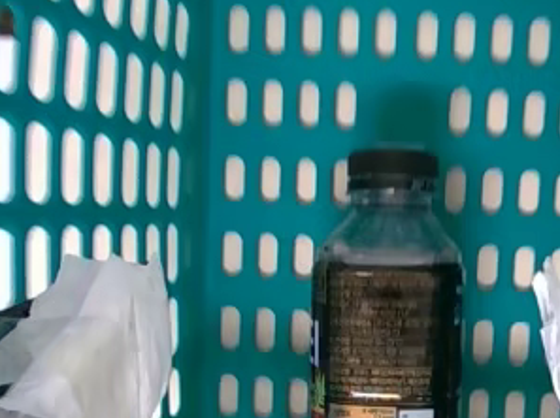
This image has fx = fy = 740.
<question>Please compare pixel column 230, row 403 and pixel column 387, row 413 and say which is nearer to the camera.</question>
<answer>Pixel column 387, row 413 is closest.</answer>
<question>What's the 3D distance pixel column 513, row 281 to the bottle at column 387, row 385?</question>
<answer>My estimate is 9.4 centimeters.</answer>
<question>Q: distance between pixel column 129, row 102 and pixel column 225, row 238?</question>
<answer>Close to 8.7 centimeters.</answer>
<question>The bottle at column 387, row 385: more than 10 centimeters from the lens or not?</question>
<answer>yes</answer>
